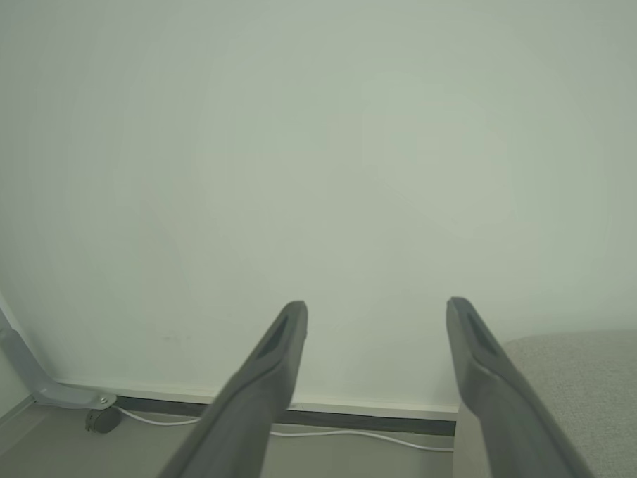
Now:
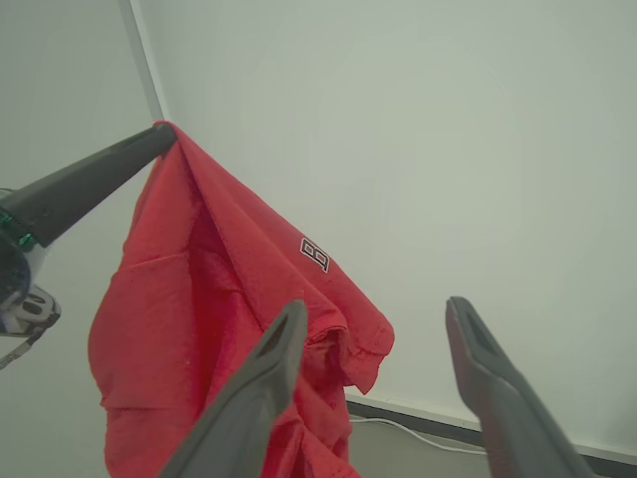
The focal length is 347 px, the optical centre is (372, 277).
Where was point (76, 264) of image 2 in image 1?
out of view
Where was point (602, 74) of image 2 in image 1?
[388, 14]
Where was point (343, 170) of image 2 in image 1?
[114, 110]
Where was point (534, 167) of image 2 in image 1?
[331, 118]
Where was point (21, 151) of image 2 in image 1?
out of view
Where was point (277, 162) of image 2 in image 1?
[26, 96]
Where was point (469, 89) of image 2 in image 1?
[253, 17]
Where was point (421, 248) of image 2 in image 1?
[225, 209]
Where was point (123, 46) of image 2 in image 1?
out of view
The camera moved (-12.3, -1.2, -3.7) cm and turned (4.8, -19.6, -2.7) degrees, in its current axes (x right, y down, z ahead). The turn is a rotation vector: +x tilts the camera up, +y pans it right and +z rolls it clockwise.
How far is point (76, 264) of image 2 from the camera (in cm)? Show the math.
Same point in image 1: out of view, so can't triangulate
Depth ≈ 64.2 cm
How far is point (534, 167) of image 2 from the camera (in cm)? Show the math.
Same point in image 1: (331, 118)
Lens distortion: small
With the camera's turn undone = (331, 118) rotated by (-4.8, 19.6, 2.7) degrees = (457, 150)
Shift in x = 457 − 534 = -77 px
Pixels from centre = 457 − 372 = 85 px
Depth = (focal length × move right − pixels from centre × move ahead) ÷ shift = (347 × (-12.3) − 85 × (-3.7)) ÷ (-77) = (-4268.1 − (-314.5)) ÷ (-77) = -3953.6 ÷ (-77) = 51.3 cm
